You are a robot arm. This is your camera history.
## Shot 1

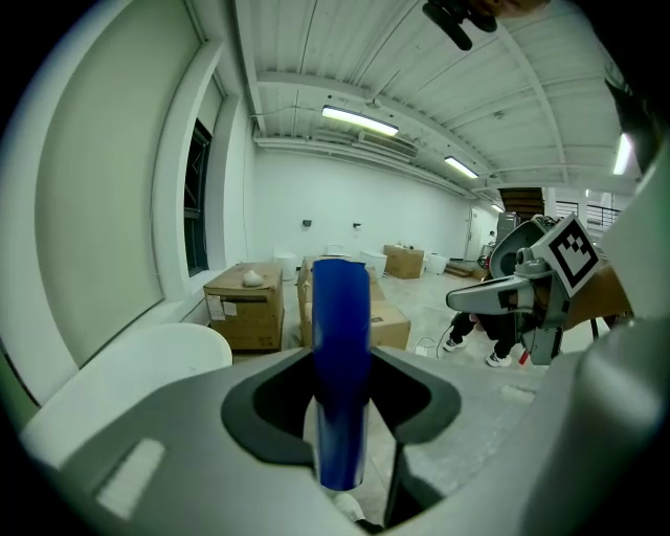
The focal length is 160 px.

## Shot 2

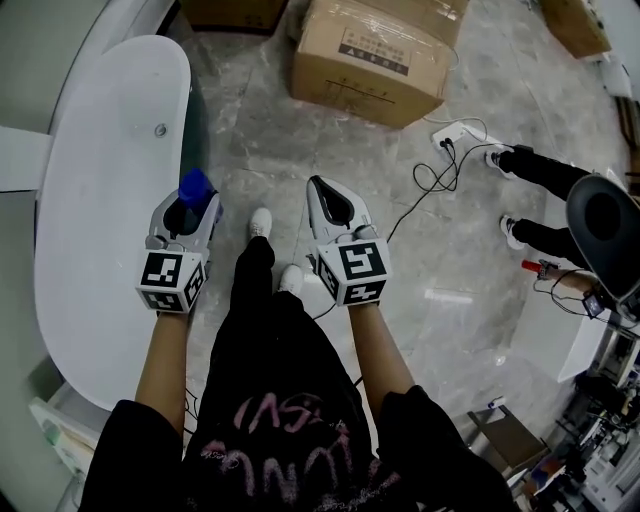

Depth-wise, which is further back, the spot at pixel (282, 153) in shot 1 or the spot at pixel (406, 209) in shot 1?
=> The spot at pixel (406, 209) in shot 1
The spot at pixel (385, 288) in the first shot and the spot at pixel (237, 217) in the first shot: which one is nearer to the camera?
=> The spot at pixel (237, 217) in the first shot
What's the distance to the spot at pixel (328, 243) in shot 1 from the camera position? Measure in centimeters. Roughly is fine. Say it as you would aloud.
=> Three hundred fourteen centimetres
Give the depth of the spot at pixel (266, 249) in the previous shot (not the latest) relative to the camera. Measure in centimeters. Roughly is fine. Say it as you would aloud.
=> Two hundred eighty-three centimetres
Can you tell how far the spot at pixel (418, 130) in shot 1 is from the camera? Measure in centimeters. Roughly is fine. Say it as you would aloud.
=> One hundred ninety-three centimetres
